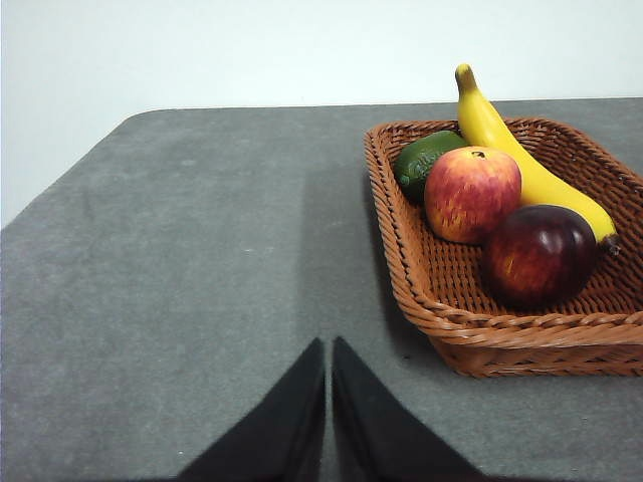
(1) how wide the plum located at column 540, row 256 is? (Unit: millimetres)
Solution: 68 mm
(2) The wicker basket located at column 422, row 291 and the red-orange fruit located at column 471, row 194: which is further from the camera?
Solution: the red-orange fruit
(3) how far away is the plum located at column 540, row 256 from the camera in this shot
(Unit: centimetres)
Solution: 26.0 cm
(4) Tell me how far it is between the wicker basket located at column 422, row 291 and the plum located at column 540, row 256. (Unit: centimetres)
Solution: 8.1 cm
